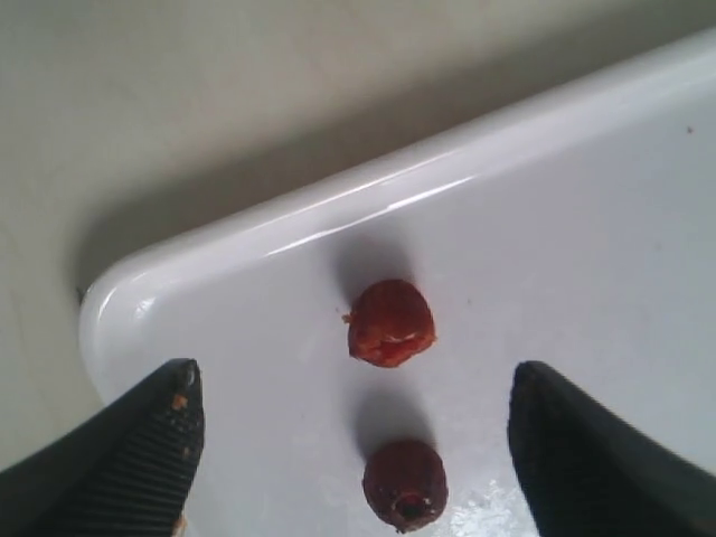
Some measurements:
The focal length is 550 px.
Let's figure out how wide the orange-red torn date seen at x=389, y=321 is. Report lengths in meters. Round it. 0.03 m.
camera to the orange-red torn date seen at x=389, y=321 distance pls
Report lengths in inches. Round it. 6 in.
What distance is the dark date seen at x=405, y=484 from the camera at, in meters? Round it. 0.18 m.
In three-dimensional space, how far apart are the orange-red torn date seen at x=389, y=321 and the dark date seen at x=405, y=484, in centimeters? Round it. 6 cm.
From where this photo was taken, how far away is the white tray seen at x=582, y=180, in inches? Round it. 7 in.
